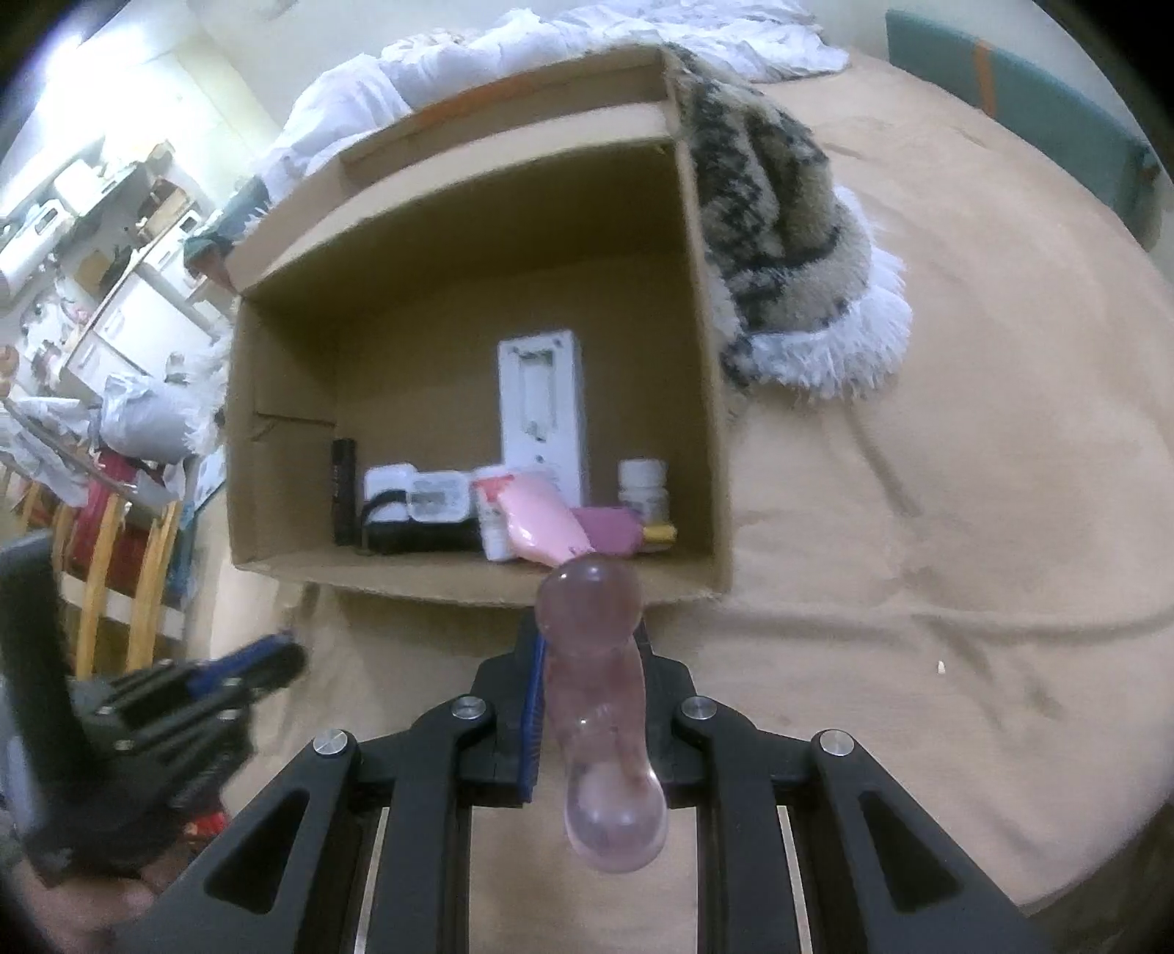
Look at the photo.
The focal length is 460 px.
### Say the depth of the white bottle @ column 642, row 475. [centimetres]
21.3 centimetres.

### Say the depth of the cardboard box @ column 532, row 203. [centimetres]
16.7 centimetres.

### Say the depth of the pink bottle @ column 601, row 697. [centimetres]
8.9 centimetres.

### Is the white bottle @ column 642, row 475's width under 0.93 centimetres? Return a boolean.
False

